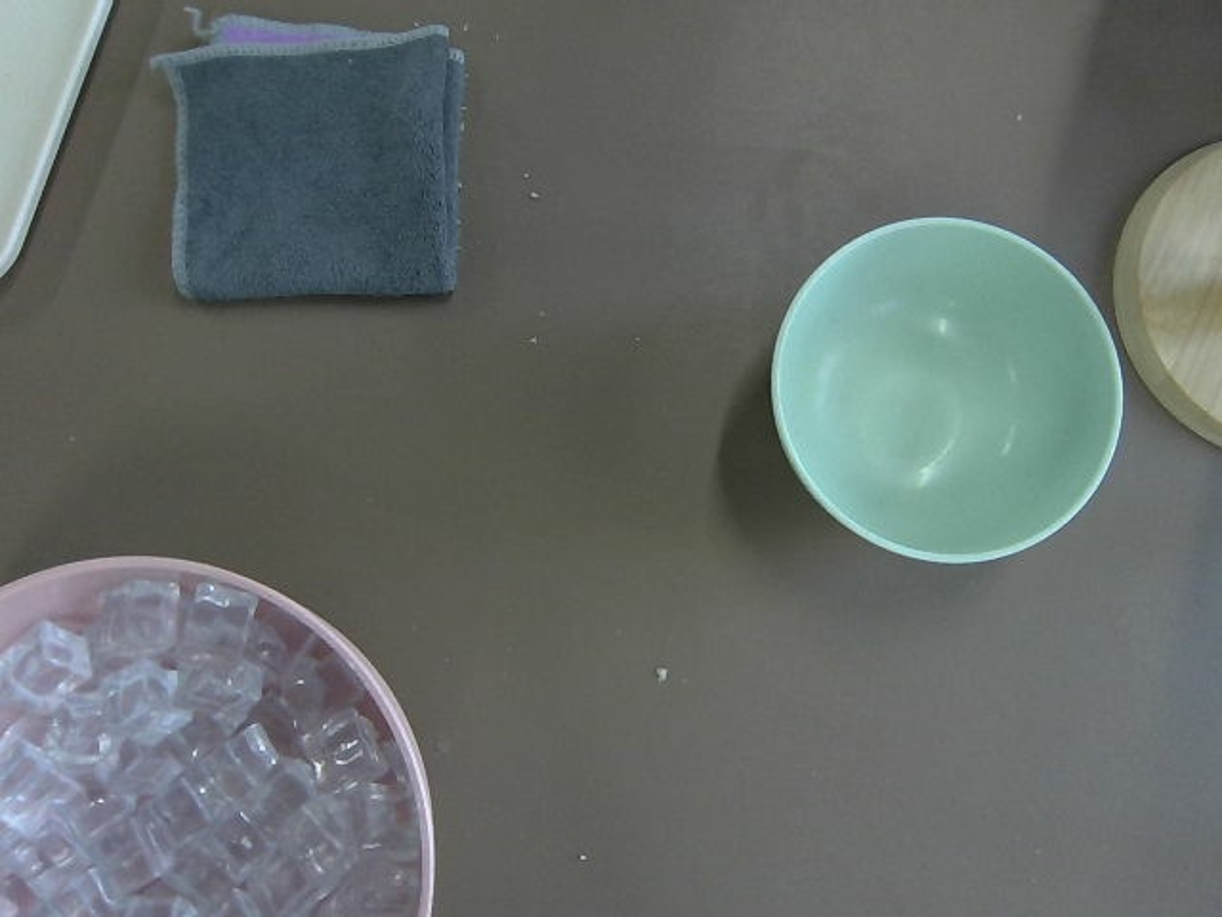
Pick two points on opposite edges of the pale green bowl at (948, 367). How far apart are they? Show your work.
True size ≈ 13.4 cm
Edge pixels: (822, 265), (1072, 515)
Apparent size = √((1072 − 822)² + (515 − 265)²) = 354 px
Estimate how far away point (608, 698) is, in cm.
37.9
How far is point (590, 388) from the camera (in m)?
0.394
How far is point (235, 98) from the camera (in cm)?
39.9
